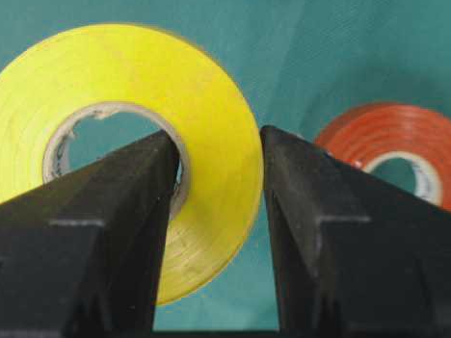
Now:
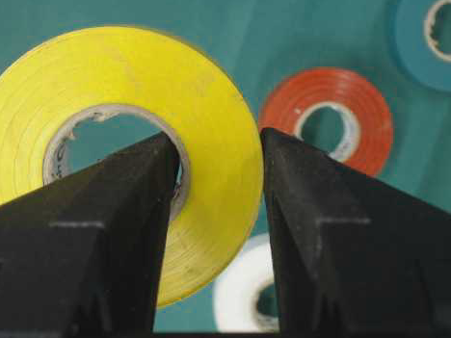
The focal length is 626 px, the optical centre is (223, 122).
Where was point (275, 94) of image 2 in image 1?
[326, 139]
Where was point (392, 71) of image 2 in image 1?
out of view
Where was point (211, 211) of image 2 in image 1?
moved
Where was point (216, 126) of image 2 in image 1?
moved
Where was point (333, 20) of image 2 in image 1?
[406, 39]
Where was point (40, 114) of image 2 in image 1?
moved
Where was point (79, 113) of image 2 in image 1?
moved
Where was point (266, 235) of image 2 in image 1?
hidden
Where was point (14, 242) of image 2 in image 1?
on the gripper
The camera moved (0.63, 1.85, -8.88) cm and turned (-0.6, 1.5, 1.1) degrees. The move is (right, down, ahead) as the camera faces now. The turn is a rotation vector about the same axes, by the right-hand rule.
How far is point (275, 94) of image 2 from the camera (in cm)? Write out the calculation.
Match in image 1: (326, 139)
Lens distortion: small
Corrected for the turn = (326, 139) rotated by (0.6, -1.5, -1.1) degrees = (309, 131)
Parallax in y = 131 - 94 = 37 px
Pixels from centre = 131 - 122 = 9 px
Depth = (focal length × move down - pixels from centre × move ahead) / parallax = (626 × 1.85 - 9 × (-8.88)) / 37 = (1158.1 - (-79.92)) / 37 = 1238.02 / 37 = 33.5 cm
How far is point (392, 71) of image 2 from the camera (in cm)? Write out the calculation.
Match in image 1: out of view, so can't triangulate
Depth by eye ≈ 35.4 cm
